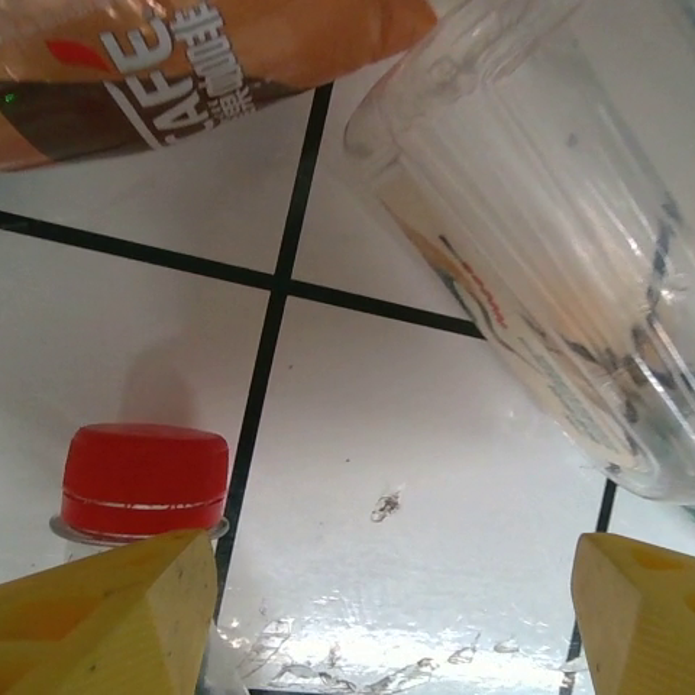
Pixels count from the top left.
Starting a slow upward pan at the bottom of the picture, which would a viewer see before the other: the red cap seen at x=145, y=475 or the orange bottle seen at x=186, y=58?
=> The red cap
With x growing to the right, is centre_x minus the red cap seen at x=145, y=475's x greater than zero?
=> Yes
